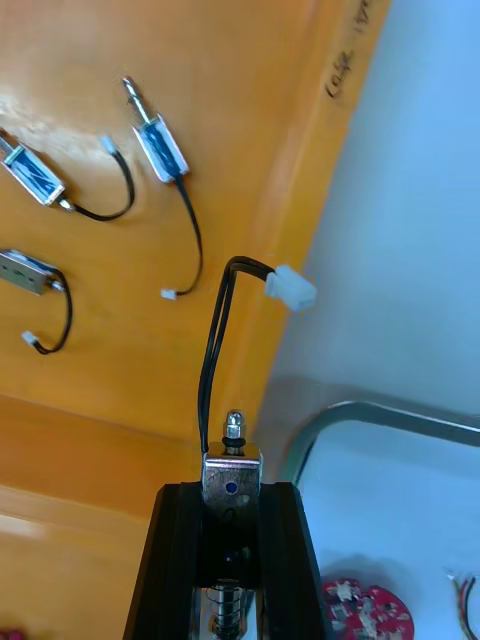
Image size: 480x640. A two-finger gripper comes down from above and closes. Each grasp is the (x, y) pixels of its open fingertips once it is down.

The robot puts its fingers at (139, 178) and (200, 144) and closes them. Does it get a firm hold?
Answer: Yes

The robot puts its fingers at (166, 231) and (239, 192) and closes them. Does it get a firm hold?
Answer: No

